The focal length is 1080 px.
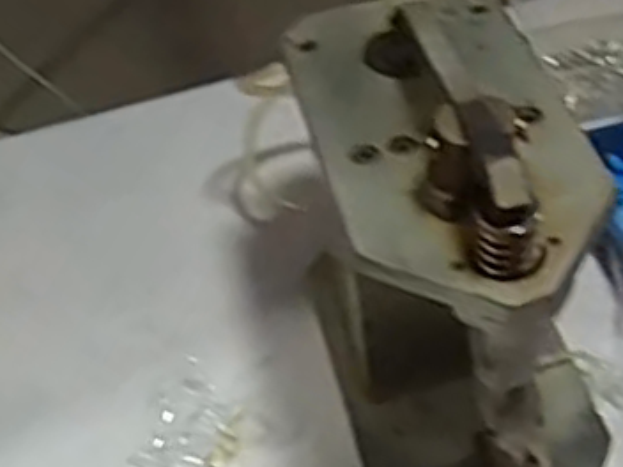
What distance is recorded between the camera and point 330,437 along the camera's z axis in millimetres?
687

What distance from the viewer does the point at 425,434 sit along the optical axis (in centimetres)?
67.4

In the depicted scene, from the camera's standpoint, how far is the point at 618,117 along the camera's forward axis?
864mm

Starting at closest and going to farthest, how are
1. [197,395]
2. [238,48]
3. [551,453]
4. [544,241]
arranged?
[544,241], [551,453], [197,395], [238,48]

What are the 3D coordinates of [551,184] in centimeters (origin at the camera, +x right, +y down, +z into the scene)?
(11.7, -2.4, 51.6)

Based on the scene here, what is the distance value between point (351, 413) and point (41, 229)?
31.9 cm

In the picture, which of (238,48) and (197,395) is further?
(238,48)

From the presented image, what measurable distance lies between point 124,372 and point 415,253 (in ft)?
1.042

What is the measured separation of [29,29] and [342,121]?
6.036 feet

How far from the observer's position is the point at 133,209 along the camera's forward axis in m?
0.872

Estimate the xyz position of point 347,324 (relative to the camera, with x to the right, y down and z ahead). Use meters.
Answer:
(0.025, 0.061, 0.720)

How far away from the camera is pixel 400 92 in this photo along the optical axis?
22.54 inches

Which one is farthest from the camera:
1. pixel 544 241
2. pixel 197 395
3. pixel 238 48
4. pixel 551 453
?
pixel 238 48

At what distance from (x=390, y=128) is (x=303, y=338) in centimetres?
22.2

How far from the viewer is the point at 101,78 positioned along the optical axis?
2283mm

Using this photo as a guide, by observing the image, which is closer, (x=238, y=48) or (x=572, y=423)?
(x=572, y=423)

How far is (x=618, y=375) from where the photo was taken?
691 mm

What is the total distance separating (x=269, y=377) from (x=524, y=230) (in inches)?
11.90

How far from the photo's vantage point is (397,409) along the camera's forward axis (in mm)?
692

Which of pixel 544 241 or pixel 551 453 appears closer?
pixel 544 241

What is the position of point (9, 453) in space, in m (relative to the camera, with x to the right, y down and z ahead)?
(-0.196, 0.144, 0.728)

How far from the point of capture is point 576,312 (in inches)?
28.33

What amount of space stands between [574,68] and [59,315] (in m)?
0.462
